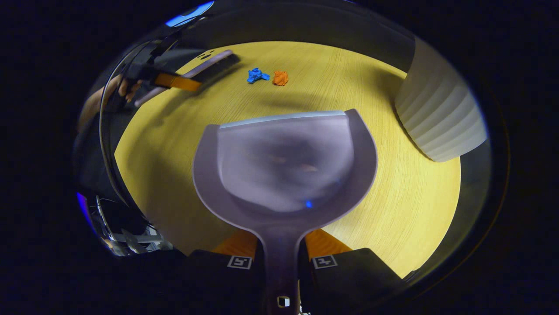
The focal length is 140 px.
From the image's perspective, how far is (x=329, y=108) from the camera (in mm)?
195

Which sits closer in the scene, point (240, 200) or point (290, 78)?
point (240, 200)

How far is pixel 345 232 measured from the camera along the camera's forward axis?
5.44 inches

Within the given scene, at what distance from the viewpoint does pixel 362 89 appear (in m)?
0.202

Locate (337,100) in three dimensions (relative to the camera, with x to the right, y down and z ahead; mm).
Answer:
(95, -112, 197)

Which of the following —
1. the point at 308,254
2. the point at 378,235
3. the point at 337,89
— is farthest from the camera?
the point at 337,89

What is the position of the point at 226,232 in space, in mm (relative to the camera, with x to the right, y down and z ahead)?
(-75, 111, 160)

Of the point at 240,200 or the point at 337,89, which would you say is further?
the point at 337,89

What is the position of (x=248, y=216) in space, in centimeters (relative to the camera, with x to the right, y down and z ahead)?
(-3.2, 6.3, 12.8)

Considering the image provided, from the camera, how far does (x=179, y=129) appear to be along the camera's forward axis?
0.738 feet

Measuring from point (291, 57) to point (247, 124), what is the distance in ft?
0.876

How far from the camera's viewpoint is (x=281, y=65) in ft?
0.809

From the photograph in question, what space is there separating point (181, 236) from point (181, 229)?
0.057 ft

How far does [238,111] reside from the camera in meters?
0.213

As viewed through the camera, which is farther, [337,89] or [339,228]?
[337,89]

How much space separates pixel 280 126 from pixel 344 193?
4.33 inches

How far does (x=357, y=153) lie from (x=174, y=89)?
1.696ft

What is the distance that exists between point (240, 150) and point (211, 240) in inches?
6.20

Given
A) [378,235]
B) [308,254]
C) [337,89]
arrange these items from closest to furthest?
[308,254] < [378,235] < [337,89]

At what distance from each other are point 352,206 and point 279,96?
0.208 m

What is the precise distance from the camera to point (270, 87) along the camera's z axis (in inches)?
8.80

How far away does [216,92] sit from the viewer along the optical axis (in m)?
0.241

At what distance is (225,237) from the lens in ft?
0.515
